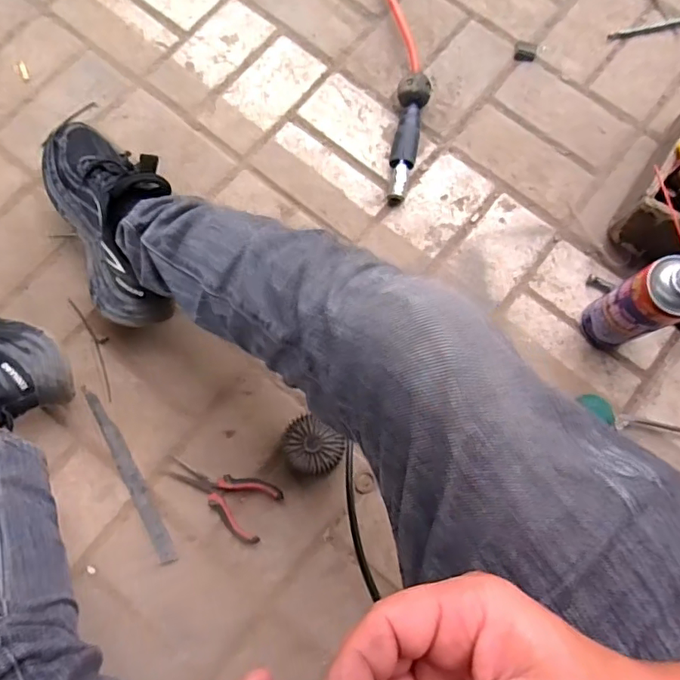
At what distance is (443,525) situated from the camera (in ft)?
1.026

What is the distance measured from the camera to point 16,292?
674 mm

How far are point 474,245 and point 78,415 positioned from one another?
543 millimetres

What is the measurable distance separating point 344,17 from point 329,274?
56.8 centimetres

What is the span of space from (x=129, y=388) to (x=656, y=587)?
570mm

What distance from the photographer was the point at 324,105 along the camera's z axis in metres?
0.737

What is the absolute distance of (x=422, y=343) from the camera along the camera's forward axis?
1.045 ft

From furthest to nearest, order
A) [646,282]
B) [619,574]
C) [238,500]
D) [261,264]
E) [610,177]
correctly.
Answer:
[610,177]
[238,500]
[646,282]
[261,264]
[619,574]

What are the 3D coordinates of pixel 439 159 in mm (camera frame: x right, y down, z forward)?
(135, -245, 716)

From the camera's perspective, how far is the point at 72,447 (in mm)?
633

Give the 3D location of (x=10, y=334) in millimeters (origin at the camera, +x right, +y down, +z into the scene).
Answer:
(-362, -6, 578)

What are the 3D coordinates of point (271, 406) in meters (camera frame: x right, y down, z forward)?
(-0.084, 0.081, 0.643)

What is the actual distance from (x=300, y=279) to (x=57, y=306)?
425 mm

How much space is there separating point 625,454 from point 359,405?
6.75 inches

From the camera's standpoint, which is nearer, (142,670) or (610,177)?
(142,670)

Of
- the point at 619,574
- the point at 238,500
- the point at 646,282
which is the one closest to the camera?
the point at 619,574

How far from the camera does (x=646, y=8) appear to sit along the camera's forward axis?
0.766 m

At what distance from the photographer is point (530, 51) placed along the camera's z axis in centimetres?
75.5

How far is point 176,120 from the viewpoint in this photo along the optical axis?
0.729 metres

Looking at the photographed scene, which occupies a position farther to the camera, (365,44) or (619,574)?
(365,44)

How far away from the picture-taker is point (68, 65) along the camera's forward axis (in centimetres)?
74.5

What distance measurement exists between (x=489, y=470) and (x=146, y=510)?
18.10 inches

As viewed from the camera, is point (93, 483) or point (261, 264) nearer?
point (261, 264)
